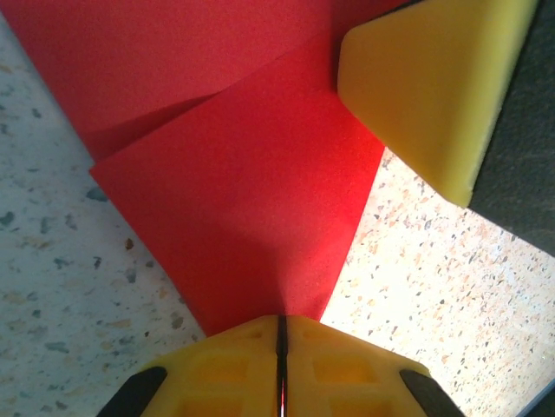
1. Please report the distance between the lens and the spot at pixel (514, 244). Use centimetres.
Depth: 14.9 cm.
2. distance camera the paper at (234, 174)
Use centimetres.
Looks like 7.5 cm.
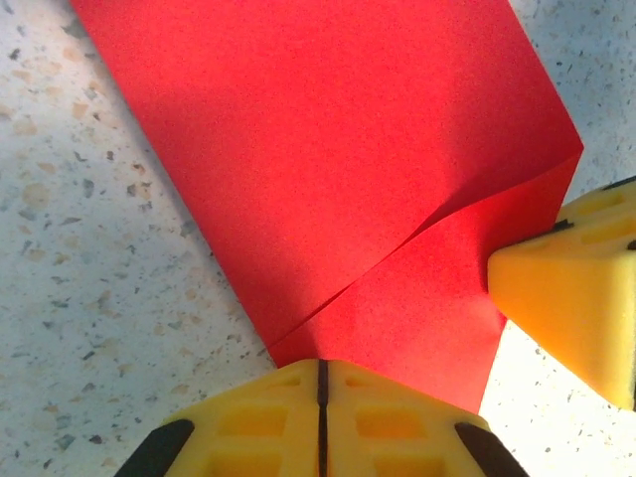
3. Please report the distance between the lens and the paper at (328, 149). Use centimetres.
Depth: 9.6 cm.
4. distance camera the spot at pixel (536, 79)
Use centimetres.
Looks like 11.7 cm.
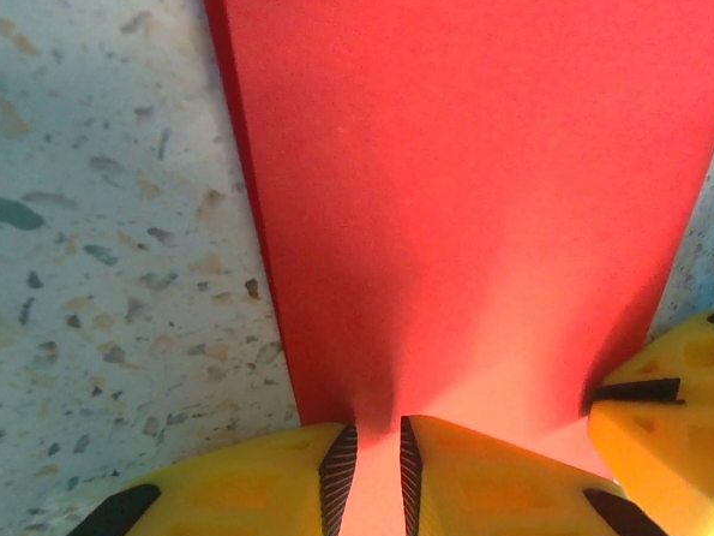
5. Please report the distance between the lens and the red paper at (483, 194). Use centimetres.
Depth: 8.2 cm.
6. distance camera the spot at pixel (520, 452)
Use centimetres.
Looks like 7.2 cm.
